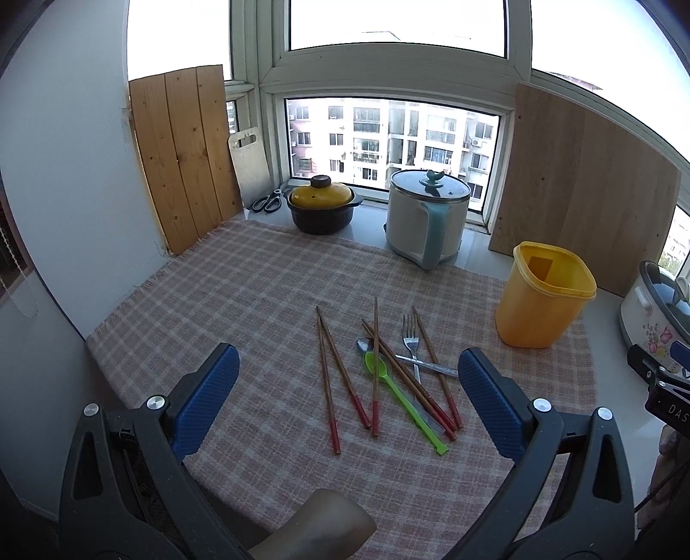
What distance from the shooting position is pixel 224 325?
1.336 feet

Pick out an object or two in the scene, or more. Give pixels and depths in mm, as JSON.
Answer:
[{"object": "white kettle-like pot", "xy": [425, 220], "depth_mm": 457}, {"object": "metal spoon", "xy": [427, 366], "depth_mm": 345}, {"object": "checked cloth", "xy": [242, 293], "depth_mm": 468}, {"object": "yellow lid", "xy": [321, 205], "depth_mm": 571}, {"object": "green plastic spoon", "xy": [401, 399], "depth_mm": 305}, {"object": "metal fork", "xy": [412, 347], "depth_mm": 375}]

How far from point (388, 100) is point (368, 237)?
38.6cm

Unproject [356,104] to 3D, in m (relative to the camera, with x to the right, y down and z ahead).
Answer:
(0.031, -0.473, 0.641)

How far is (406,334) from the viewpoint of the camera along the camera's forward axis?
396mm

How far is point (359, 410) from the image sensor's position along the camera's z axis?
0.985ft

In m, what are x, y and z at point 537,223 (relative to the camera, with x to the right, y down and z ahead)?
(0.447, -0.113, 0.494)

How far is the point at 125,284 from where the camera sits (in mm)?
444

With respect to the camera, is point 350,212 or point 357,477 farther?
point 350,212

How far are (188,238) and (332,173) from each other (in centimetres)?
48.0

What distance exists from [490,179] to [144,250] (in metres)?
0.87

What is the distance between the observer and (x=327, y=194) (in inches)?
23.02

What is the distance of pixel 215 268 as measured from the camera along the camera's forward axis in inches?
20.74

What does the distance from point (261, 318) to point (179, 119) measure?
48.9cm

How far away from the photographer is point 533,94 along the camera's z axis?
36.4cm

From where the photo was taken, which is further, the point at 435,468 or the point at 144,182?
the point at 144,182

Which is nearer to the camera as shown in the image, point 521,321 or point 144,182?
point 521,321

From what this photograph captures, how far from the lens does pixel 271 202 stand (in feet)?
2.48
